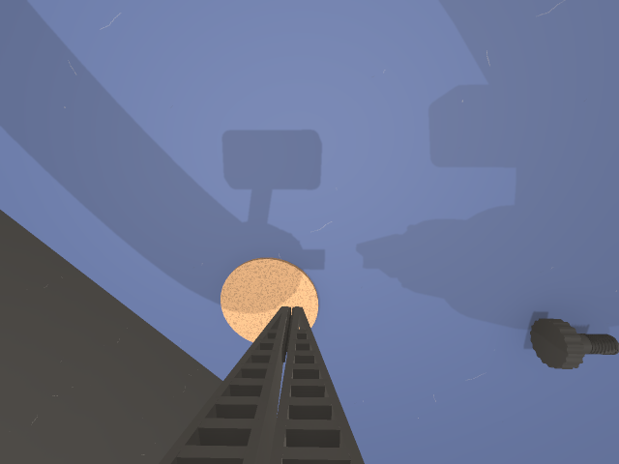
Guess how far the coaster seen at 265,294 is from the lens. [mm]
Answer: 243
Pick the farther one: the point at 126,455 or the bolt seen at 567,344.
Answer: point at 126,455
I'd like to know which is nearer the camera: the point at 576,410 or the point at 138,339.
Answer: point at 576,410
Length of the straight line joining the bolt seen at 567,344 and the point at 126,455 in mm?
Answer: 525
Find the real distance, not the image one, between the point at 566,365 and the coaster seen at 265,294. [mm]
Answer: 243
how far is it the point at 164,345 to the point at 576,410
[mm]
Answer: 603
